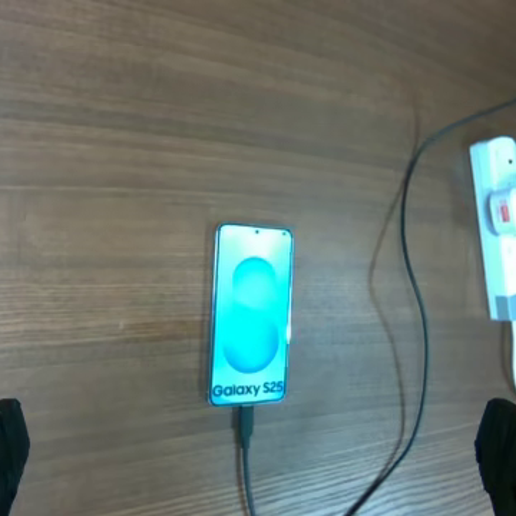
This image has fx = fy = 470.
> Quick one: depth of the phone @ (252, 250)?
38.2 cm.
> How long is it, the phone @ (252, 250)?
I make the phone @ (252, 250) about 14.4 cm.
